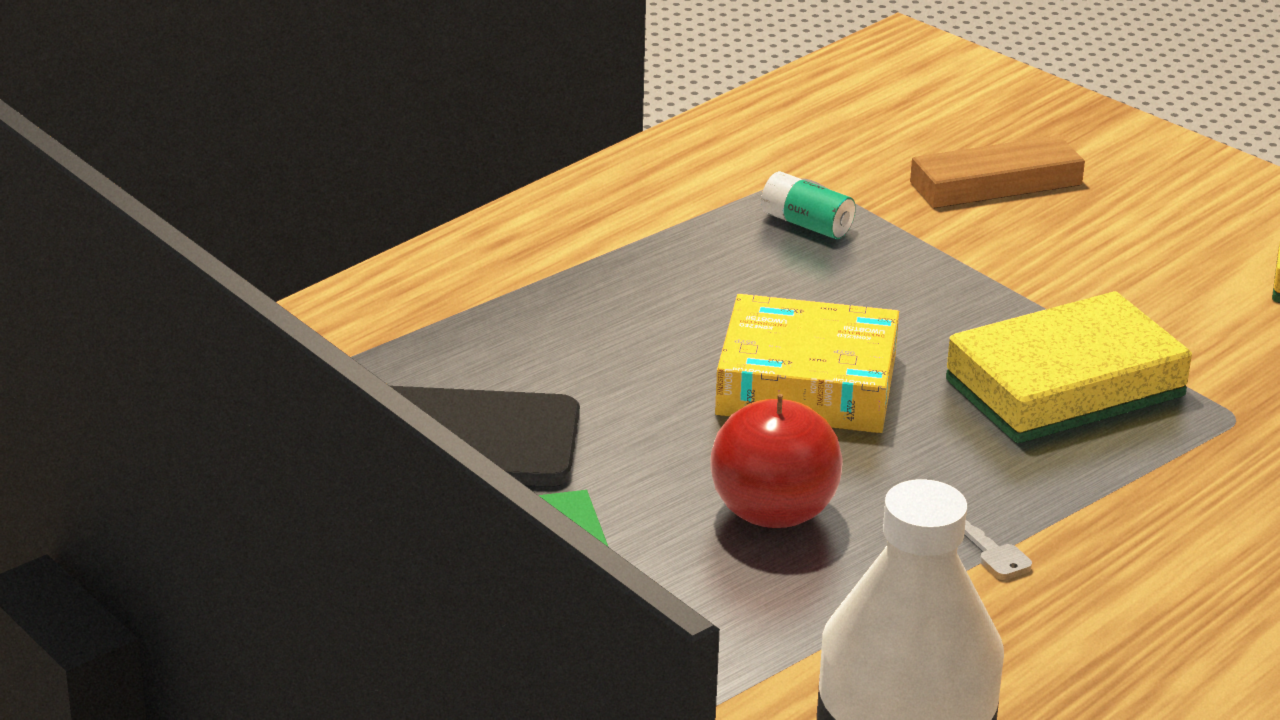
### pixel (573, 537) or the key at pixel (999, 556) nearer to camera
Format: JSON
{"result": "pixel (573, 537)"}

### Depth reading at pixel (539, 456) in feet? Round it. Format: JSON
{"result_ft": 5}

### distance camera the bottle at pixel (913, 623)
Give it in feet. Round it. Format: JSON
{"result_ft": 3}

